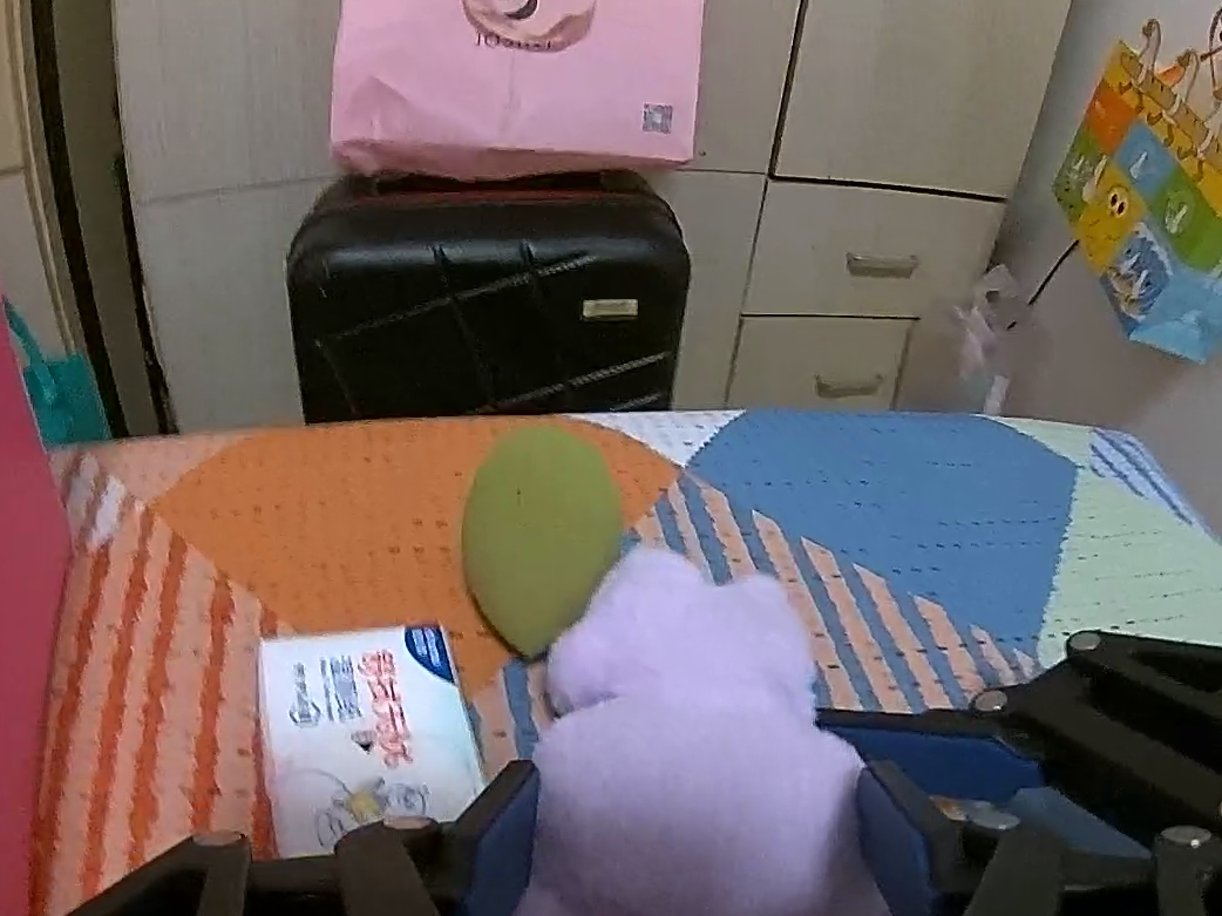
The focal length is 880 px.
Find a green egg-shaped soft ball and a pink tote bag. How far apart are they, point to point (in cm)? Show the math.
Green egg-shaped soft ball: at (544, 501), depth ≈ 20.5 cm
Pink tote bag: at (511, 29), depth ≈ 61.8 cm
Offset in the image plane ≈ 45.9 cm
Depth offset = 61.8 - 20.5 = 41.3 cm
Straight-line distance = √(offset in the image plane² + depth offset²) = √(45.9² + 41.3²) = 61.7 cm
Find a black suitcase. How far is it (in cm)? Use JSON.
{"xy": [427, 294], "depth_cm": 67.4}
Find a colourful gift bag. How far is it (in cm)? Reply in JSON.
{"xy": [1183, 236], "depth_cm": 62.1}
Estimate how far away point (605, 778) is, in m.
0.14
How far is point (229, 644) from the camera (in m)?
0.20
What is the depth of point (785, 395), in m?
1.16
